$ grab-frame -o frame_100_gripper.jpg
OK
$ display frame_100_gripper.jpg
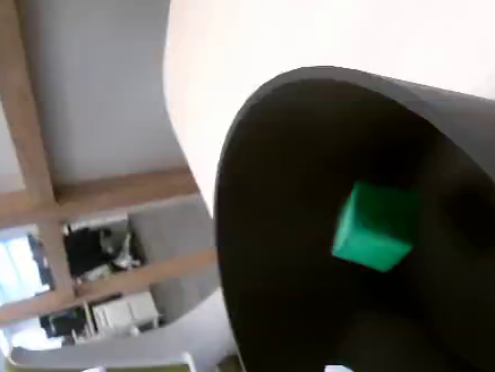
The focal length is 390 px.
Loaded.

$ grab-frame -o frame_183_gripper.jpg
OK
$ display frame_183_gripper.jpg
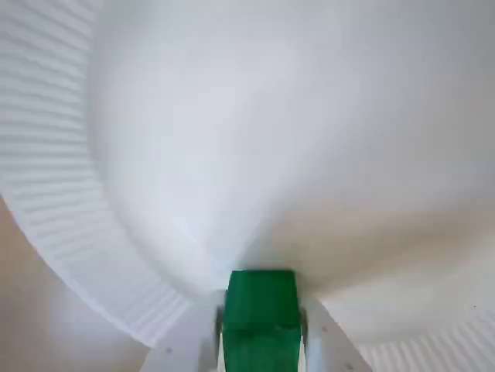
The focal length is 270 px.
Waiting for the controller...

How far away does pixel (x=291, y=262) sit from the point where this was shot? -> roughly 4.3 inches
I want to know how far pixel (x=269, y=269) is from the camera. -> roughly 4.5 inches
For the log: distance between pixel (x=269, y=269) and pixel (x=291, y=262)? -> roughly 0.4 inches
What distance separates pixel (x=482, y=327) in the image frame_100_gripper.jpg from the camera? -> roughly 6.4 inches
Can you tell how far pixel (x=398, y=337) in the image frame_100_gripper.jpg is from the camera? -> roughly 7.4 inches
